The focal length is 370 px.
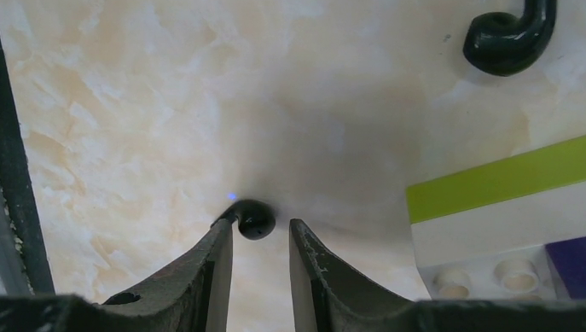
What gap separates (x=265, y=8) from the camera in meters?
0.109

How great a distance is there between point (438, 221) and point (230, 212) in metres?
0.081

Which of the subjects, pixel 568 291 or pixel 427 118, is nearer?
pixel 568 291

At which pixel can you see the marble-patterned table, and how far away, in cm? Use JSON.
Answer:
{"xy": [121, 100], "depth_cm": 13.4}

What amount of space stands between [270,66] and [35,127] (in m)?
0.106

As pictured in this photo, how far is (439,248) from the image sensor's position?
0.109 meters

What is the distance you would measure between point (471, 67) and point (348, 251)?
0.088 m

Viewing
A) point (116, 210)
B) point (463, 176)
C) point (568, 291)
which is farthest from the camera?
point (116, 210)

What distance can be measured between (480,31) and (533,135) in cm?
4.4

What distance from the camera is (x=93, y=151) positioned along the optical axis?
0.150m

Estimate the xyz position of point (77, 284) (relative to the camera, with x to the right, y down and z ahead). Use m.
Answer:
(-0.133, 0.073, 0.215)

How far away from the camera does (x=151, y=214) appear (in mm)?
168

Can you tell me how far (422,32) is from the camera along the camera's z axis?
4.22 inches

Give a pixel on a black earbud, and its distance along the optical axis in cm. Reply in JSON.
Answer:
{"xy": [255, 218], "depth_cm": 15.1}

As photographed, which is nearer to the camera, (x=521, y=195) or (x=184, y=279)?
(x=184, y=279)

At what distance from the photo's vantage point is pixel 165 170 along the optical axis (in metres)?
0.150

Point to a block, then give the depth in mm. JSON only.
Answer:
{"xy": [505, 219], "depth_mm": 105}

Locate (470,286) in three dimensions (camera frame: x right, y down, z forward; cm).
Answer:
(4.9, 3.4, 10.4)

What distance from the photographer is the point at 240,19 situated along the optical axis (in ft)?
0.365

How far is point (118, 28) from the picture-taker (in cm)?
11.8
